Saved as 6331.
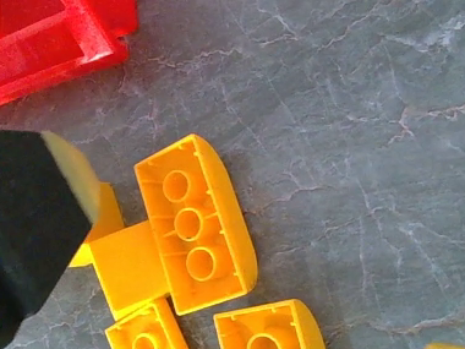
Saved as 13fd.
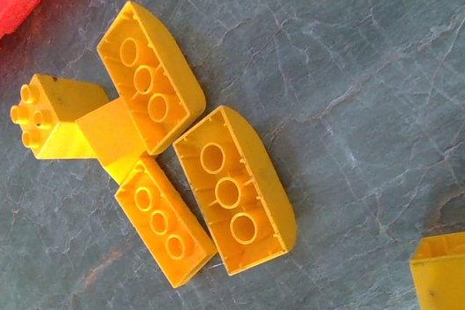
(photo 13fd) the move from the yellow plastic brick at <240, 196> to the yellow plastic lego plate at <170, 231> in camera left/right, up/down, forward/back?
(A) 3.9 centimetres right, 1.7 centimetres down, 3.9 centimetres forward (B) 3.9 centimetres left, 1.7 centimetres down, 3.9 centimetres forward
B
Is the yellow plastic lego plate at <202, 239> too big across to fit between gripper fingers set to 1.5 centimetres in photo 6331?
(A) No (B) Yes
B
